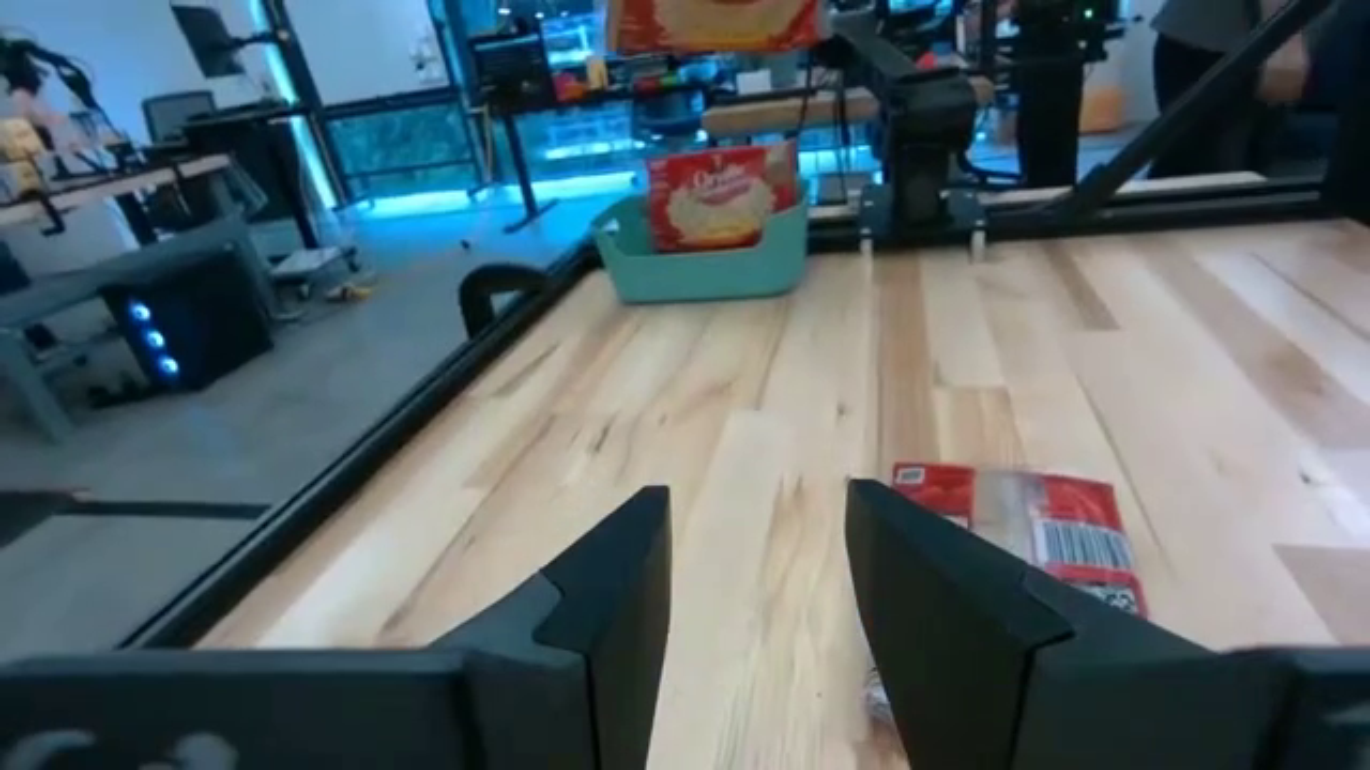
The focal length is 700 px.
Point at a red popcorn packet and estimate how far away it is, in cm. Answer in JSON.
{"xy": [720, 189], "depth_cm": 68.4}
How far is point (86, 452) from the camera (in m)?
2.674
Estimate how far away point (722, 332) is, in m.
0.589
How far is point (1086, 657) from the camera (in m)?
0.056
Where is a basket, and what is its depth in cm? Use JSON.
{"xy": [758, 270], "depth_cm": 62.0}
